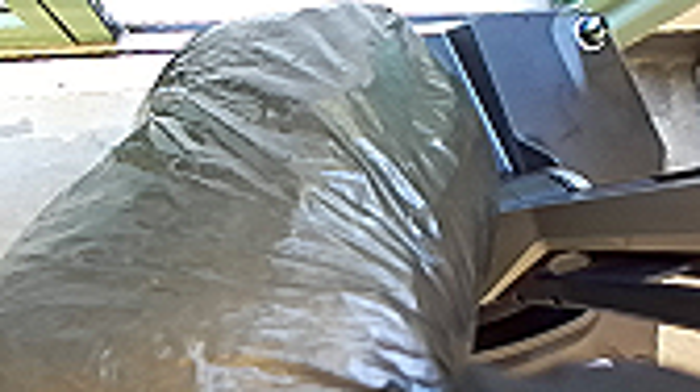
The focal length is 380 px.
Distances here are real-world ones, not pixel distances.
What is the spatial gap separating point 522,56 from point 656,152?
0.239 meters

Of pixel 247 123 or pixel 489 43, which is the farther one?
pixel 489 43

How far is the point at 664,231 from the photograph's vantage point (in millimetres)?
186

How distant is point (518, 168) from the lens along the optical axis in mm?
522

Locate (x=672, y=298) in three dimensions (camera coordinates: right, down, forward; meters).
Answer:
(0.169, 0.054, 0.198)

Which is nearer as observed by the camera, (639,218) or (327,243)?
(327,243)

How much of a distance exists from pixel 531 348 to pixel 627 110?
1.277 ft

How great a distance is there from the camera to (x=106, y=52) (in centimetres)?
75.0

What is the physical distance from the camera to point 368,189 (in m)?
0.140

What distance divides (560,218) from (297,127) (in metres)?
0.183

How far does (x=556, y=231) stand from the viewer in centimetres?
24.7

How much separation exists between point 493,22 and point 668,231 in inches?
18.28

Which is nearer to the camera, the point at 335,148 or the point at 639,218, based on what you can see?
the point at 335,148

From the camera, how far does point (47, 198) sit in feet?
2.255

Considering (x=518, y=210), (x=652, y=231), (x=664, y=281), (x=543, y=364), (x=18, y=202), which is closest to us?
(x=652, y=231)

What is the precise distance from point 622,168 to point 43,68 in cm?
102.0

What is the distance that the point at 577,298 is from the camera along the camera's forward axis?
0.855 feet

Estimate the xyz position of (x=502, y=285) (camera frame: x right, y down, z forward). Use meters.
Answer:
(0.123, 0.073, 0.305)

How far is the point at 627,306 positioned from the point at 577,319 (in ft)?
0.800

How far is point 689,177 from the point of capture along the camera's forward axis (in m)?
0.228

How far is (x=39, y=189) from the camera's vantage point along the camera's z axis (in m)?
0.687

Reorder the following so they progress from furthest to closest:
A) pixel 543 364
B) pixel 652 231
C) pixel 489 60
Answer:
pixel 489 60
pixel 543 364
pixel 652 231

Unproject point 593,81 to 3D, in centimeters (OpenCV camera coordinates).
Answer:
(36.4, -17.2, 56.4)
